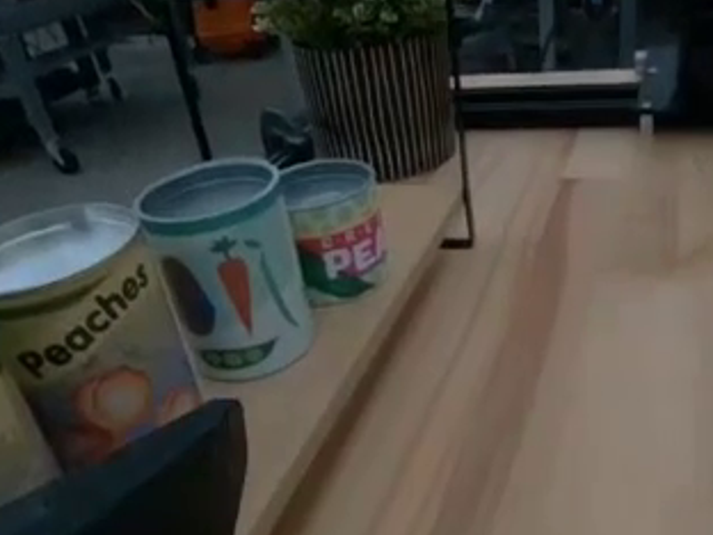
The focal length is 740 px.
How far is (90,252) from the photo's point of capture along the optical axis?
266mm

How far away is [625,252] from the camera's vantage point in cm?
47.7

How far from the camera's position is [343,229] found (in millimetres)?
382

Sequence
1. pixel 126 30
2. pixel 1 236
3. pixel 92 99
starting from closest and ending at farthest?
pixel 1 236, pixel 126 30, pixel 92 99

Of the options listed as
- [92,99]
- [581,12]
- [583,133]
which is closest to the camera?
[583,133]

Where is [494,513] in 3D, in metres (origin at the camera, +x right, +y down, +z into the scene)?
(0.060, 0.106, 0.308)

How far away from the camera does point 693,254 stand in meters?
0.459

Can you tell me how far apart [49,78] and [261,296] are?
4084mm

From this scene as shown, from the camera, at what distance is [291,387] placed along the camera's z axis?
34.2cm

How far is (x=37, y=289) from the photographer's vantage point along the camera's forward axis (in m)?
0.242

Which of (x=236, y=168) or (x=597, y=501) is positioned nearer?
(x=597, y=501)

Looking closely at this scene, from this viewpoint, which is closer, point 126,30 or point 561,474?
point 561,474

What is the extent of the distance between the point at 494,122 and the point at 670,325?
37.6 centimetres

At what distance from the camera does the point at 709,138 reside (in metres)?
0.625

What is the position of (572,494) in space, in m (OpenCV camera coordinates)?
(0.094, 0.099, 0.309)

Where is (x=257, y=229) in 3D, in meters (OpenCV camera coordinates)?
(-0.041, -0.015, 0.319)

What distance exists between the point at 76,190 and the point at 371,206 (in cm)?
311.9

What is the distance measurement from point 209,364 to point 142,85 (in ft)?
14.609

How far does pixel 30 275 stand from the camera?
0.855ft

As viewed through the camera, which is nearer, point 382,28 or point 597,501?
point 597,501

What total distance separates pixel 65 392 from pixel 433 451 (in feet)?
0.558

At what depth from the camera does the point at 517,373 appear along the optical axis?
38.9 cm

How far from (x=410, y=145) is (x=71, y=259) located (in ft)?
1.330
